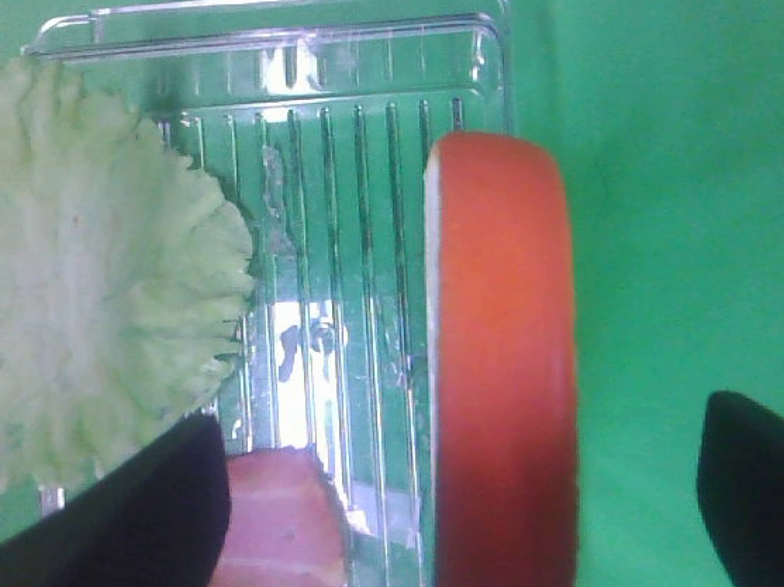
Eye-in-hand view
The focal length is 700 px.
Query: How far left or right, up or down, and forward or back must the fingertips move to reach the lettuce leaf near [99, 255]?
Result: Left: 100 millimeters, up: 3 millimeters, forward: 94 millimeters.
